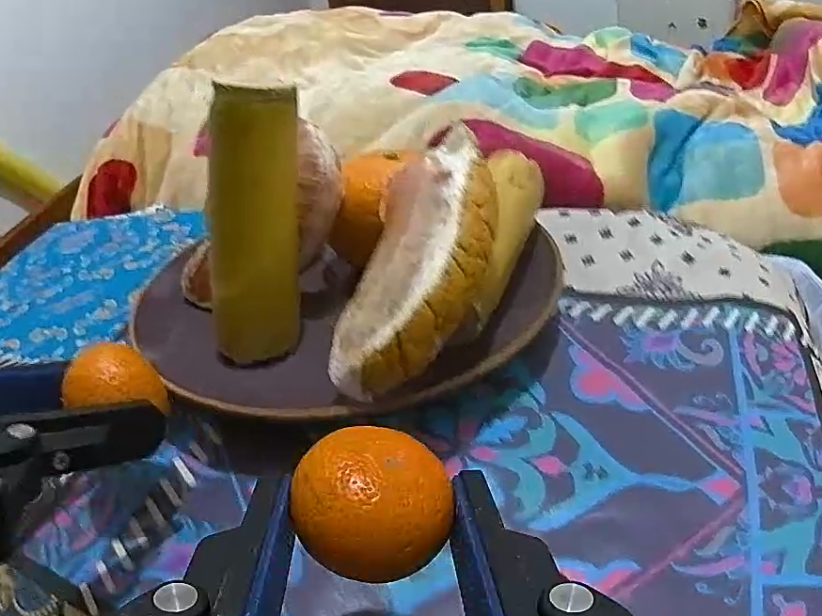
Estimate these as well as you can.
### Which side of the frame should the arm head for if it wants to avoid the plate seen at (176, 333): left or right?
Right.

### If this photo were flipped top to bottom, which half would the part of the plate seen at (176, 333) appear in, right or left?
Left.

